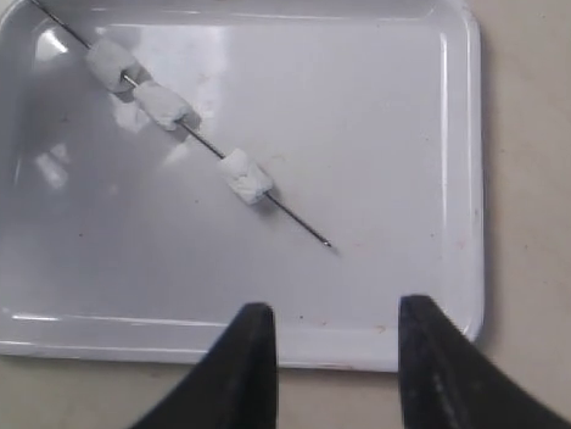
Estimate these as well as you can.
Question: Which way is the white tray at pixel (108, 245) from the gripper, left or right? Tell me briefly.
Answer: It's left for the white tray.

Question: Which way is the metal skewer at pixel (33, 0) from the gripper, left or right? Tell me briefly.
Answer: It's left for the metal skewer at pixel (33, 0).

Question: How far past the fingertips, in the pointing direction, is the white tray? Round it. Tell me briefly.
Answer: 18 centimetres forward.

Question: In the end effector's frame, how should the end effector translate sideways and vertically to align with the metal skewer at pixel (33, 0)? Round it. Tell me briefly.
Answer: Shift 16 centimetres left and 5 centimetres up.

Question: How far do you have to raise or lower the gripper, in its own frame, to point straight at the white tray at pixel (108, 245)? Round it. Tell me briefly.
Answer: Go 6 centimetres down.

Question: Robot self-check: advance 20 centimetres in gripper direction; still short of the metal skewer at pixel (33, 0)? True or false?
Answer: true

